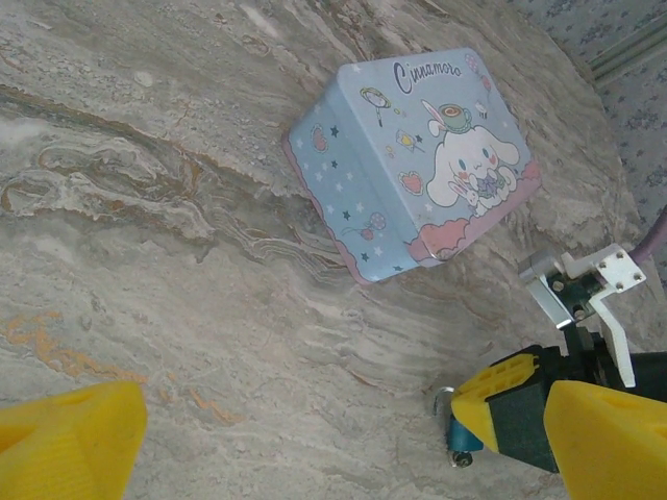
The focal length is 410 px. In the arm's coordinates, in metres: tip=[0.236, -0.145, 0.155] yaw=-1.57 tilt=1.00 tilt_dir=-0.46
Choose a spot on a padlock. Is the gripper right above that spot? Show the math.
Padlock: at (460, 431)
Going straight down, the gripper lands at: (180, 414)
Error right in the picture ≈ 0.189 m
Error up in the picture ≈ -0.008 m
Picture right, in the arm's axes = (cos(yaw), sin(yaw)) = (cos(-1.57), sin(-1.57)) = (0.001, -1.000)
Picture up, in the arm's axes = (-sin(yaw), cos(yaw)) = (1.000, 0.001)
Move = error right × picture right + error up × picture up = 0.189 × (0.001, -1.000) + (-0.008) × (1.000, 0.001) = (-0.008, -0.189) m
Target = tip + move = (0.236, -0.145) + (-0.008, -0.189) = (0.228, -0.334) m
Distance to move = √((-0.008)² + (-0.189)²) = 0.189 m
Lined up (within 0.02 m)? 0.189 ≥ 0.02, so no
